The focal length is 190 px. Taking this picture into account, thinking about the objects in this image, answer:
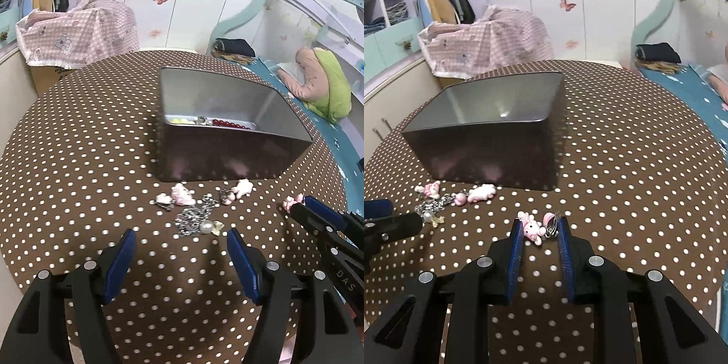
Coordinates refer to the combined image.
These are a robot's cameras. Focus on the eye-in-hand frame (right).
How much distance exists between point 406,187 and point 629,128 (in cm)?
27.4

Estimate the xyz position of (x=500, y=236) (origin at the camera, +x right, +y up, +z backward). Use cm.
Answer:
(-3.5, -4.2, -14.1)

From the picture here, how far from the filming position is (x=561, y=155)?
7.03 inches

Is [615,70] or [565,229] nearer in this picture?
[565,229]

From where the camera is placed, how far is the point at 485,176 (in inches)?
6.50

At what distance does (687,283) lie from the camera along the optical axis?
0.312 ft

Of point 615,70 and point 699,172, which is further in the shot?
point 615,70

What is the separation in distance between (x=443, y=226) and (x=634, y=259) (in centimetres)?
15.6

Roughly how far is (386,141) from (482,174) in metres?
0.29

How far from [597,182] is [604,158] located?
31 mm

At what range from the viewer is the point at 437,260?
131 mm

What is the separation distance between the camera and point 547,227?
130 mm

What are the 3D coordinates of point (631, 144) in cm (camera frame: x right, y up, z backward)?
(9.2, 4.0, -18.9)

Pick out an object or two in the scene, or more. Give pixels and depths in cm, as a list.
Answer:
- pink checked cloth [492, 46]: 70.9 cm
- pink charm [532, 229]: 13.0 cm

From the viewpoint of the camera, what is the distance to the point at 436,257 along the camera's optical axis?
0.13 meters

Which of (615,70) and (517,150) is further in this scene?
(615,70)

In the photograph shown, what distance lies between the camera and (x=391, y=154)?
0.25 m

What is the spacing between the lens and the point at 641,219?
0.14m
